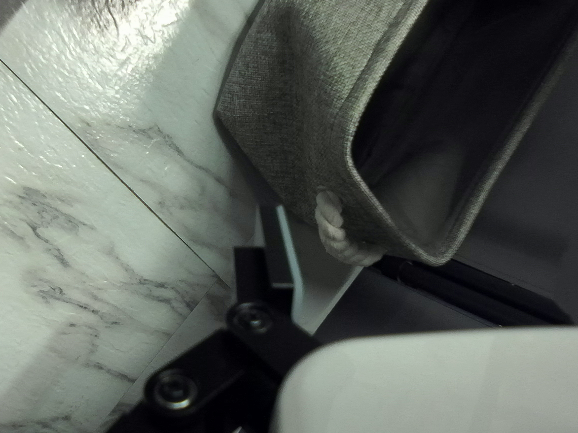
depth excess of the surface at (x=451, y=107) over the surface at (x=524, y=340): 16.6 inches
the surface at (x=445, y=172) z-depth: 18.4 inches
farther target (the surface at (x=72, y=287), the surface at (x=545, y=1)): The surface at (x=545, y=1)
depth of the surface at (x=391, y=140): 20.1 inches
the surface at (x=60, y=345) z-depth: 13.3 inches
